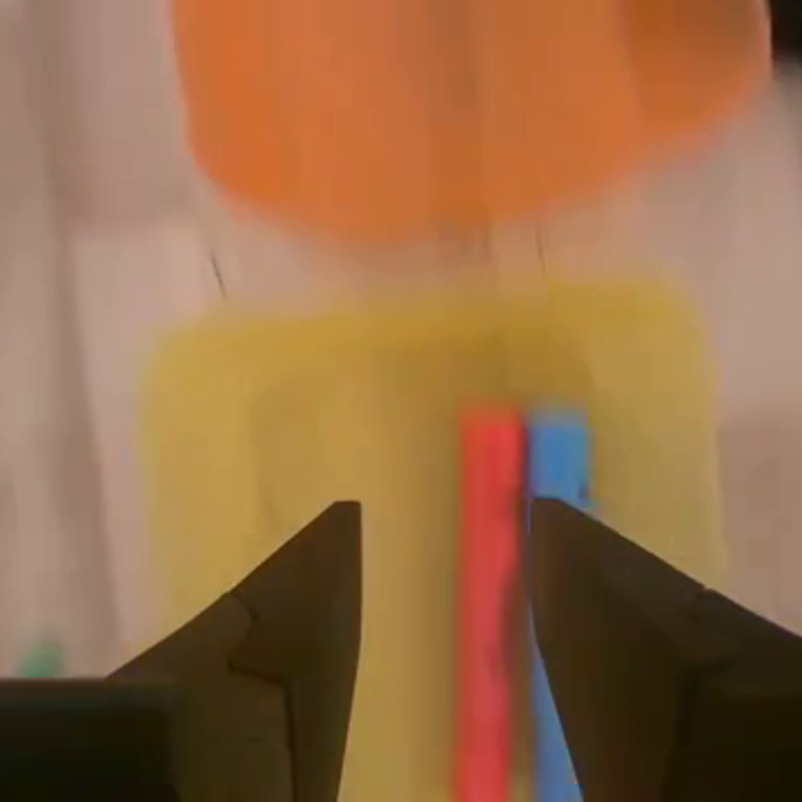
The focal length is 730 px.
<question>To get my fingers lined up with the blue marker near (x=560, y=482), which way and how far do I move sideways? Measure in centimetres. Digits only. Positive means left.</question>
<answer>-4.0</answer>
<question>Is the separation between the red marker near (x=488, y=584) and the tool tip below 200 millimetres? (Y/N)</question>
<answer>Y</answer>
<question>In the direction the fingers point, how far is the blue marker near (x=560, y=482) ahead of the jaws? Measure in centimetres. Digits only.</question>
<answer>9.2</answer>
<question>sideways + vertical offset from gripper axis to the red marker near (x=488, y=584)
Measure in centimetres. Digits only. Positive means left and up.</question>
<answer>(-2.0, -6.5)</answer>
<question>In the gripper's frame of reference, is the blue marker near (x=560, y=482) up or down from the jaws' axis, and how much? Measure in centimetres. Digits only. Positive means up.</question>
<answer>-3.8</answer>
